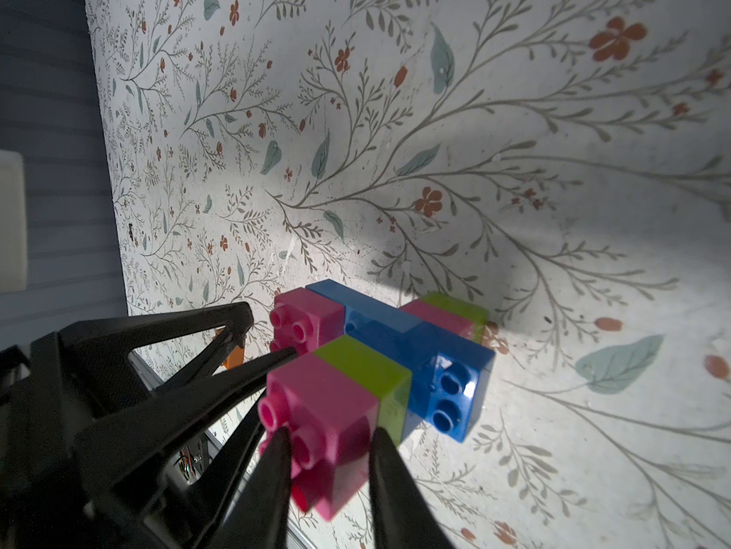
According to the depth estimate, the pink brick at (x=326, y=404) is 3 inches from the camera.
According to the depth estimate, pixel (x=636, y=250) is 5 inches from the camera.
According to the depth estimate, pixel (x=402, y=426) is 4 inches from the camera.
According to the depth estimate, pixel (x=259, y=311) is 12 inches from the camera.
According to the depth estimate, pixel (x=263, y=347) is 12 inches from the camera.
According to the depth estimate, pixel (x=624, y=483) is 6 inches from the camera.
